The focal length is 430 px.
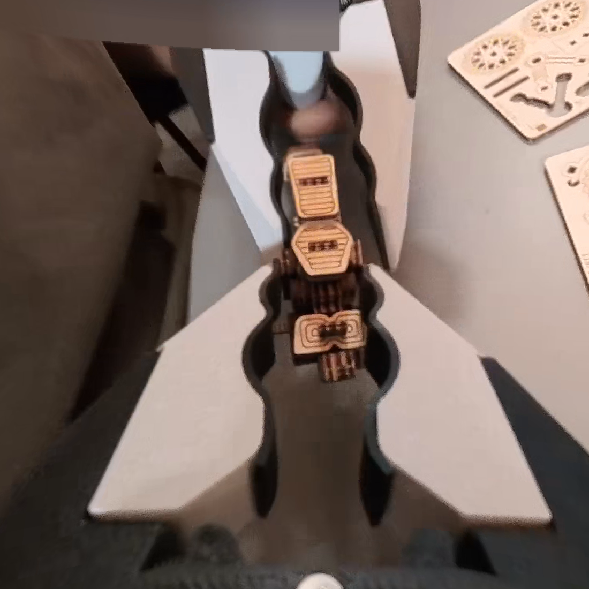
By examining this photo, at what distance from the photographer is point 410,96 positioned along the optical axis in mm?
163

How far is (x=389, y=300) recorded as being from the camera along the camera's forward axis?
0.110m

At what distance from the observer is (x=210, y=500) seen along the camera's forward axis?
65mm

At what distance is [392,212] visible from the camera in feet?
0.535

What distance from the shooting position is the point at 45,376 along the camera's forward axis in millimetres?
180

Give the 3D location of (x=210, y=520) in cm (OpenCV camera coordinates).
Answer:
(-1.2, 3.5, 6.6)

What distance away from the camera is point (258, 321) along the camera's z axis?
0.340 feet

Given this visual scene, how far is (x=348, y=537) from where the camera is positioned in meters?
0.155

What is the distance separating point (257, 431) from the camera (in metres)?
0.076

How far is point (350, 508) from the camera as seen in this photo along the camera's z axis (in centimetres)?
16.0

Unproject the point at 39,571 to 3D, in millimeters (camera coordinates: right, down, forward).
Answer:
(-33, 36, 58)
